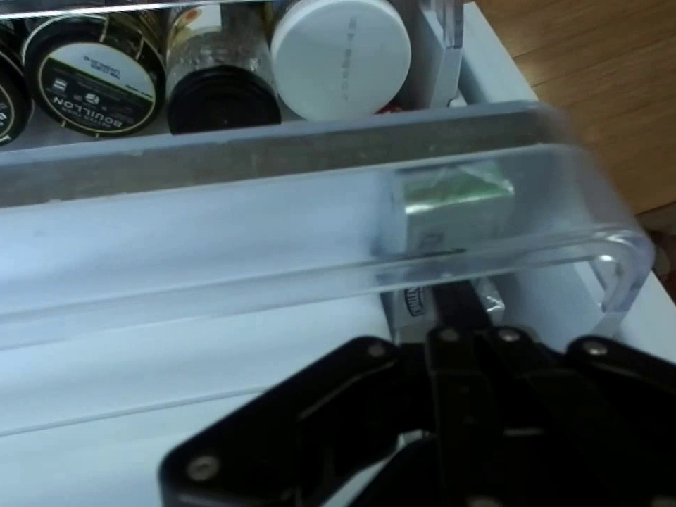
distance from camera to the surface at (x=65, y=396), in centimeters? -> 18.6
distance from camera to the surface at (x=316, y=327), in centimeters? -> 20.4
From the camera's point of view, which is nearer: the surface at (x=388, y=91) or the surface at (x=565, y=224)? -> surface at (x=565, y=224)
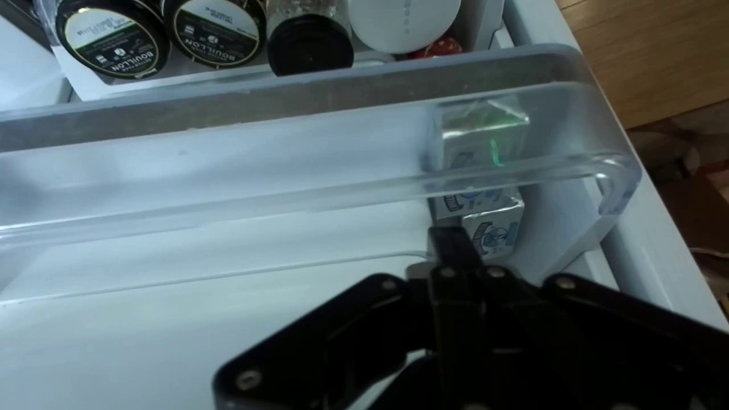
distance from camera to the surface at (x=233, y=341), in centimeters? -> 20.3
distance from camera to the surface at (x=223, y=253), in centimeters? -> 21.8
From the camera's point of view, which is nearer: the surface at (x=681, y=257) or the surface at (x=522, y=173)? -> surface at (x=522, y=173)
